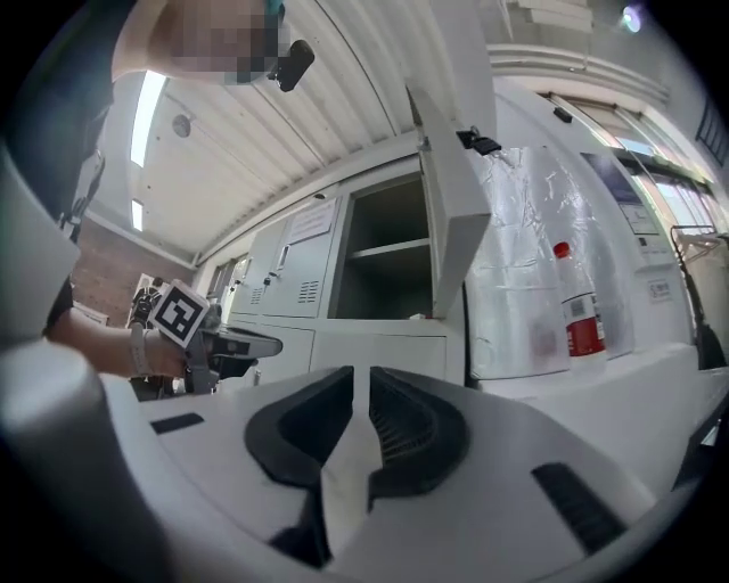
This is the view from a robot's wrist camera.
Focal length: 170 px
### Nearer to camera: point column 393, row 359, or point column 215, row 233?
Point column 393, row 359

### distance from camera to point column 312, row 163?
Roughly 55.5 in

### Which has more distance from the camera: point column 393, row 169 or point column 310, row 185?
Point column 310, row 185

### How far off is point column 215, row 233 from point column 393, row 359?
Roughly 144.4 in

